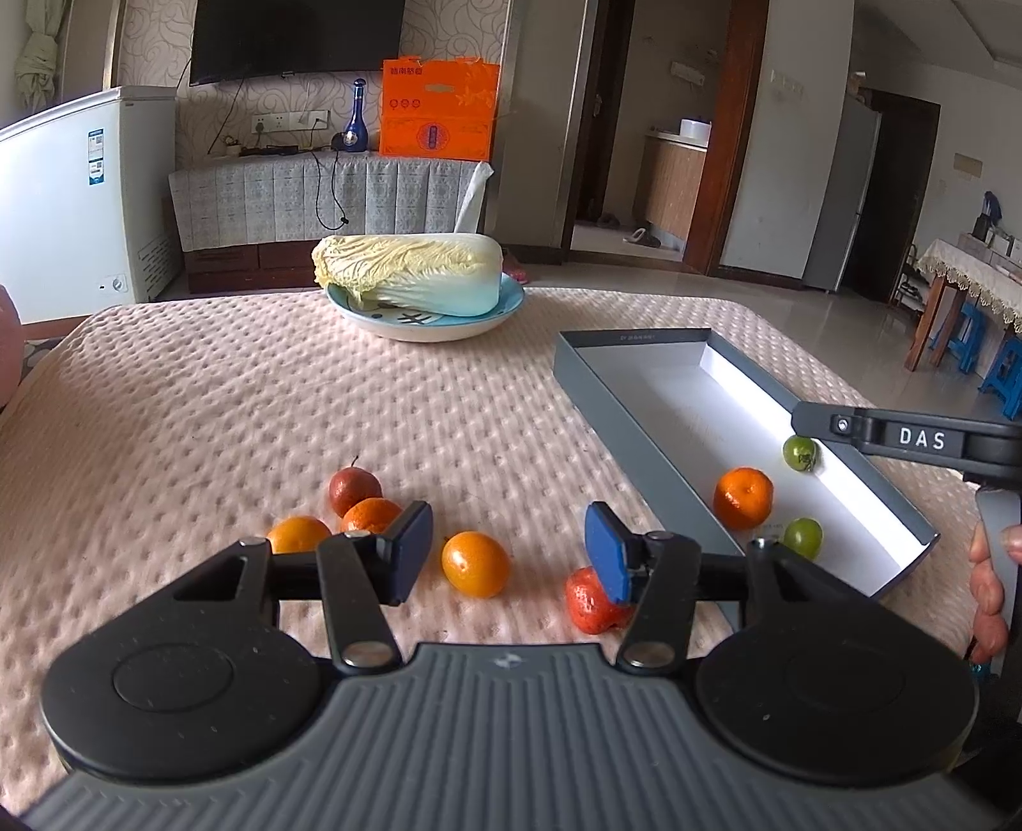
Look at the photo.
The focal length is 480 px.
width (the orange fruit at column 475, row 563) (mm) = 33
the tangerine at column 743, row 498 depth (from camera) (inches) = 10
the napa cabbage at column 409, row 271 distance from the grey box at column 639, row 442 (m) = 0.27
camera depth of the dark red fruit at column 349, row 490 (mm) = 239
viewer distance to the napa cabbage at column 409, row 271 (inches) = 17
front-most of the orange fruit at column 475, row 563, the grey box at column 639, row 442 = orange fruit
